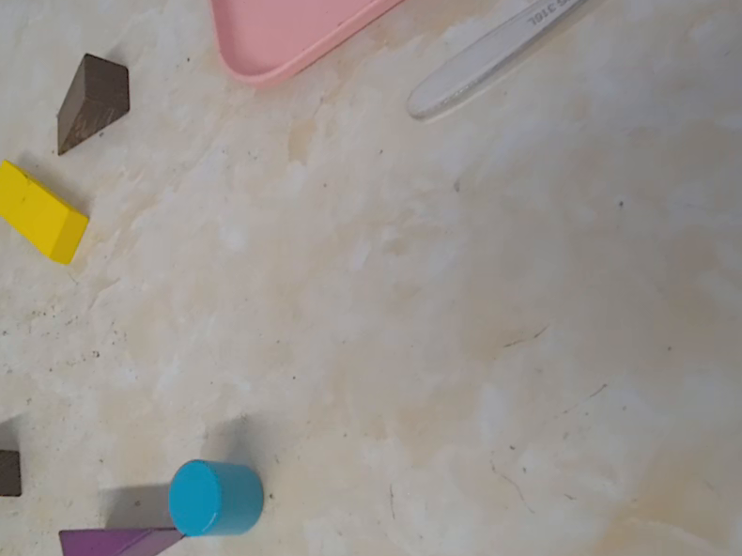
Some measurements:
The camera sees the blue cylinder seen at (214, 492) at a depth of 9.8 in.
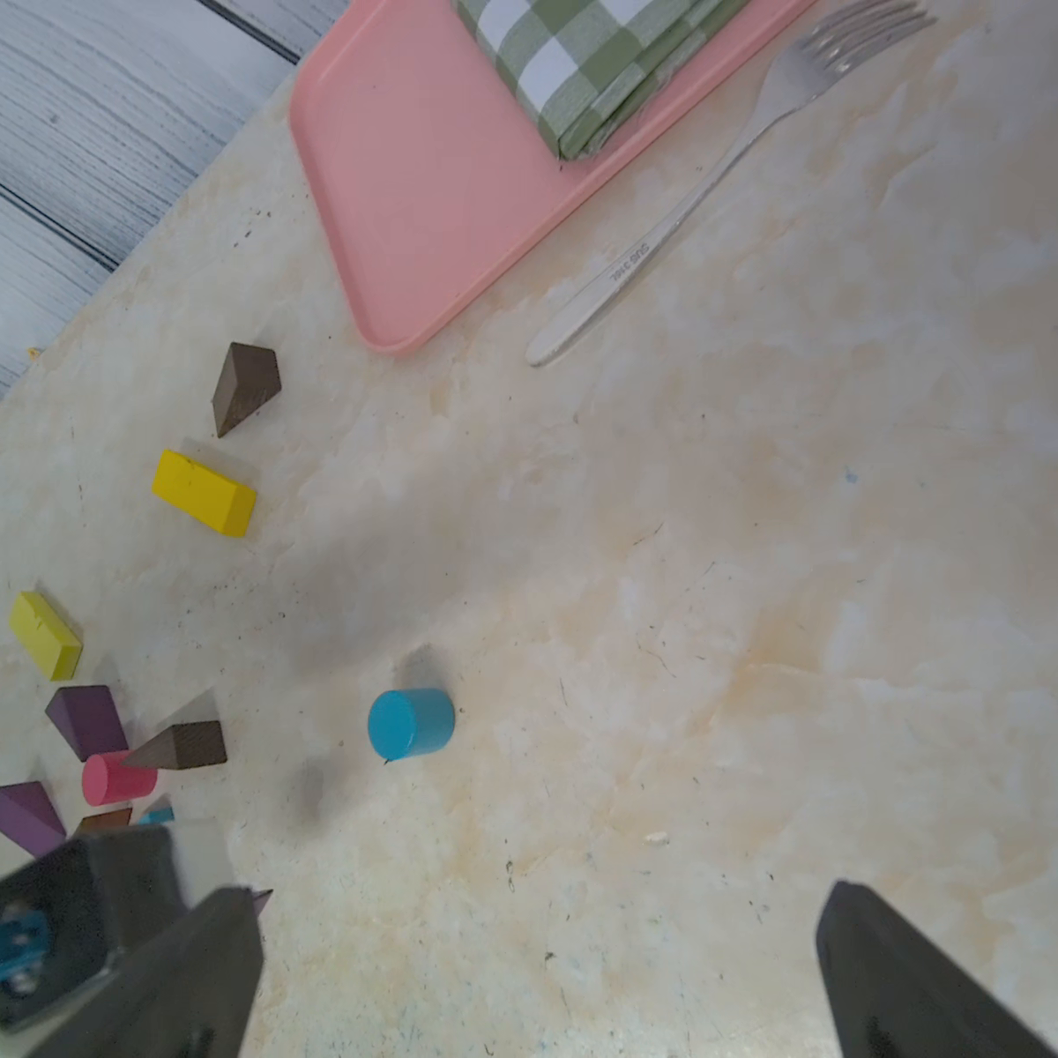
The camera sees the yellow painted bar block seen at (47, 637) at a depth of 17.8 in.
